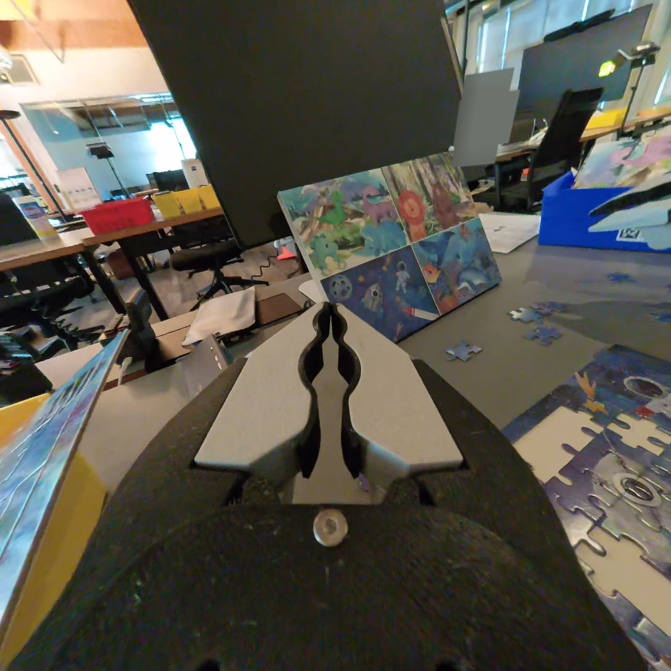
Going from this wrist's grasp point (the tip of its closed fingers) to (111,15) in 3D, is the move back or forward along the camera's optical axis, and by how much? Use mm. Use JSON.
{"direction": "forward", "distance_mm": 3677}

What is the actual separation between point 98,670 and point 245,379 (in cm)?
5.9

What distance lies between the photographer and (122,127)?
472.8 centimetres

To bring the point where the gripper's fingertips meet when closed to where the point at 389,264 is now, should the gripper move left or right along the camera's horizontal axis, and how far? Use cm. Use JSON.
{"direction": "right", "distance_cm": 7.1}

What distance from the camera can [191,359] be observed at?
359 millimetres

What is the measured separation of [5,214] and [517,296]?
2.363m

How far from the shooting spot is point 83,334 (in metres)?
1.666

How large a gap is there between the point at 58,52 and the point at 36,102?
2.499 feet

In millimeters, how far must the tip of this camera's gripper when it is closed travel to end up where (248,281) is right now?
2363

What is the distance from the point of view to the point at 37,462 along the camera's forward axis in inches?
4.46

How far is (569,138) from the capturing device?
1.906 meters

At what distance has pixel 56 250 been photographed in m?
1.210

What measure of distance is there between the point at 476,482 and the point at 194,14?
46.2 centimetres

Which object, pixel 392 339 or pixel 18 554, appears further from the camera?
pixel 392 339

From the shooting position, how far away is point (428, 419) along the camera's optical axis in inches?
2.97

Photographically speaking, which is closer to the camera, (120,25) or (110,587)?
(110,587)

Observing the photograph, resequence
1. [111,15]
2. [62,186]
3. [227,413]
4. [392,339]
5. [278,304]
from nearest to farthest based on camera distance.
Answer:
[227,413], [392,339], [278,304], [62,186], [111,15]

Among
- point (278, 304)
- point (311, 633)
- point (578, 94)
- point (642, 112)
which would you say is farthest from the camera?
point (642, 112)

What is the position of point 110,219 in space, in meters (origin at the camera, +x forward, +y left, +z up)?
(1.319, 1.052, 0.541)

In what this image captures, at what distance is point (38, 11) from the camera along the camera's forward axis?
3537mm

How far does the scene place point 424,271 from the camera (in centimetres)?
39.1

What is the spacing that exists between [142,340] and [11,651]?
1.119 feet

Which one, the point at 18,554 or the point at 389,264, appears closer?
the point at 18,554

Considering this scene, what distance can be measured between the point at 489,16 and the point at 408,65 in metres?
7.275

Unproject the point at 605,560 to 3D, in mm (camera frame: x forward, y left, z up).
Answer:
(162, -155, -129)

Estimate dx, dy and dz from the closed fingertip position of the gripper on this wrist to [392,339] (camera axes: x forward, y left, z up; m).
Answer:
(0.206, -0.073, -0.019)

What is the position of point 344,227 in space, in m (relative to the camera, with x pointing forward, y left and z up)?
(0.346, -0.011, 0.132)
